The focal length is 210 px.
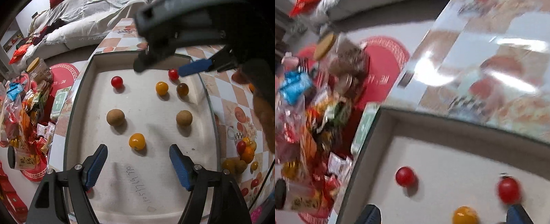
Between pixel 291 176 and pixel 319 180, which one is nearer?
pixel 319 180

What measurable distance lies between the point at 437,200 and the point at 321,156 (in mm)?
479

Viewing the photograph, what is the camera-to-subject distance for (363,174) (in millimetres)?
242

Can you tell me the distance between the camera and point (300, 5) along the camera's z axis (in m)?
1.932

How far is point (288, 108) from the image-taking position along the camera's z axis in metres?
0.666

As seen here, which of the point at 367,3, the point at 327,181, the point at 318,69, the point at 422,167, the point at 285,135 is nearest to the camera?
the point at 422,167

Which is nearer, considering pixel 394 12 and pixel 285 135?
pixel 285 135

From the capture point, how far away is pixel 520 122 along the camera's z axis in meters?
0.181

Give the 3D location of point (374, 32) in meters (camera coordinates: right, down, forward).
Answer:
(-0.322, -0.654, 1.627)

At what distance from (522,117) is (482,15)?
0.173 meters

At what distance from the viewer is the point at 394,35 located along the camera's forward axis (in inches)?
56.19

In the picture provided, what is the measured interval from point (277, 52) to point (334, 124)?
15.801ft

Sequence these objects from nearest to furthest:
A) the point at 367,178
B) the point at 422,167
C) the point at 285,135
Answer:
the point at 422,167 → the point at 367,178 → the point at 285,135

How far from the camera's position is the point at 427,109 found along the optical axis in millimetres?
252

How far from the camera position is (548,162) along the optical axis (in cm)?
14.8

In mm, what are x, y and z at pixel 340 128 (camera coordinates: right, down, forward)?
(-199, 38, 556)

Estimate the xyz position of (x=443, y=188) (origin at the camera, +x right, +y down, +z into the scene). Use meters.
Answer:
(0.030, 0.075, 0.194)

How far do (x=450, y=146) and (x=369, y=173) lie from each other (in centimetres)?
10.8

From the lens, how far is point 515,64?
0.693ft

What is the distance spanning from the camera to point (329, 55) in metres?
0.640

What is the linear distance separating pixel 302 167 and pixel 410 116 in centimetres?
57.9

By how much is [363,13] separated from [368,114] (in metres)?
1.818

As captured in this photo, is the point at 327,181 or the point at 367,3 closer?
the point at 327,181
